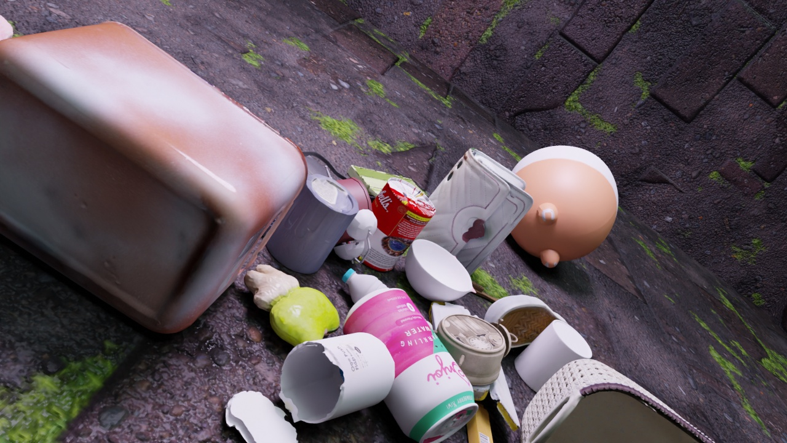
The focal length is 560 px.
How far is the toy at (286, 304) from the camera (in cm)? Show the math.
Edges: (265, 264), (318, 339)
Real span across the view ≈ 10.2 cm
Span in pixels = √((318 − 265)² + (339 − 264)²) = 92 px
Depth = focal length × real span ÷ span in pixels = 560 × 10.2 ÷ 92 = 62.1 cm
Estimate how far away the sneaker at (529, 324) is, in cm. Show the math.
Edges: (498, 299), (536, 338)
Real span across the view ≈ 8.8 cm
Span in pixels = √((536 − 498)² + (338 − 299)²) = 54 px
Depth = focal length × real span ÷ span in pixels = 560 × 8.8 ÷ 54 = 91.3 cm
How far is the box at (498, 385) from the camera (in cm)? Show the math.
Edges: (431, 305), (519, 422)
Real span across the view ≈ 19.8 cm
Span in pixels = √((519 − 431)² + (422 − 305)²) = 146 px
Depth = focal length × real span ÷ span in pixels = 560 × 19.8 ÷ 146 = 75.9 cm
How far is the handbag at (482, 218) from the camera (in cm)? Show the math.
Edges: (505, 166), (443, 248)
Real span across the view ≈ 17.6 cm
Span in pixels = √((505 − 443)² + (248 − 166)²) = 103 px
Depth = focal length × real span ÷ span in pixels = 560 × 17.6 ÷ 103 = 95.7 cm
